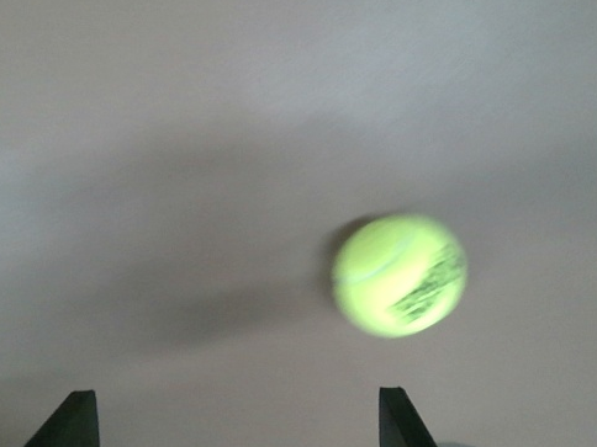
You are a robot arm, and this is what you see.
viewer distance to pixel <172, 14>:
0.279 meters
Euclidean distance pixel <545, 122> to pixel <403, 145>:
0.086 meters
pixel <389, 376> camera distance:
0.330 meters
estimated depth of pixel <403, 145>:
0.298 meters
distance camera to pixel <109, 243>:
0.307 meters
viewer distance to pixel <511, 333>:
0.325 meters
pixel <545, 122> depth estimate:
0.297 meters
